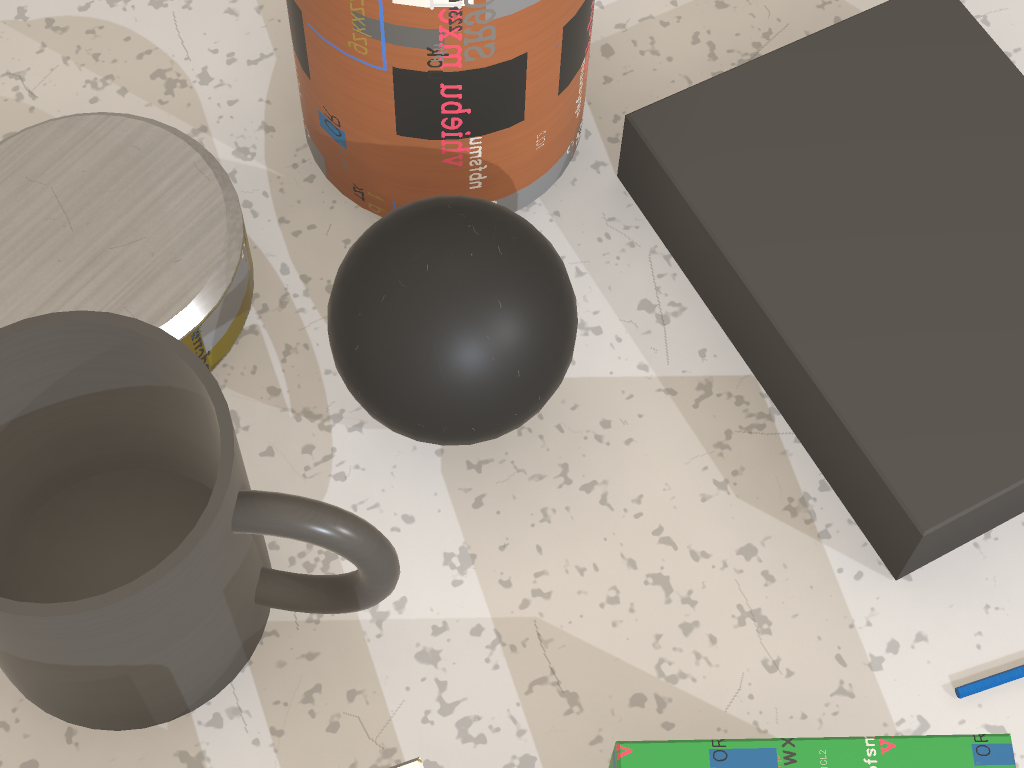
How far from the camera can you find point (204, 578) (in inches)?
14.94

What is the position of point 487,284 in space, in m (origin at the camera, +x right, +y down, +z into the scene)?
(-0.006, -0.025, 0.419)

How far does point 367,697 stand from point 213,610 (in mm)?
59

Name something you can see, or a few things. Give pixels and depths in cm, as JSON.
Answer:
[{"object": "can", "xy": [123, 229], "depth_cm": 46.0}, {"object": "mug", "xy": [127, 503], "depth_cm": 45.5}]

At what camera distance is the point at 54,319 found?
0.390 meters

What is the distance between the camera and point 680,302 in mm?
494

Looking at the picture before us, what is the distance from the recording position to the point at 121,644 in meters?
0.378

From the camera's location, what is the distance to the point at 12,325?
15.31 inches

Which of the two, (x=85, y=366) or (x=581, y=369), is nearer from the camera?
(x=85, y=366)

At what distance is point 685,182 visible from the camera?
1.557ft

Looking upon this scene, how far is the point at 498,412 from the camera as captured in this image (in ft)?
1.414

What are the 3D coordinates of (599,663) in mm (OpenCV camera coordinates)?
(23, 73, 441)

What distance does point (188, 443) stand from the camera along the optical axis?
43.7 cm

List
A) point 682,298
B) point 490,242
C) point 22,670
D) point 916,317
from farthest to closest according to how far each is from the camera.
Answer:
point 682,298
point 916,317
point 490,242
point 22,670

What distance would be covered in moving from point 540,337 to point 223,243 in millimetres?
95

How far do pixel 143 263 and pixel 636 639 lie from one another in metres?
0.166

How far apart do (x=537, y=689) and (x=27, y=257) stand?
17.9cm

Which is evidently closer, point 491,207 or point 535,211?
point 491,207
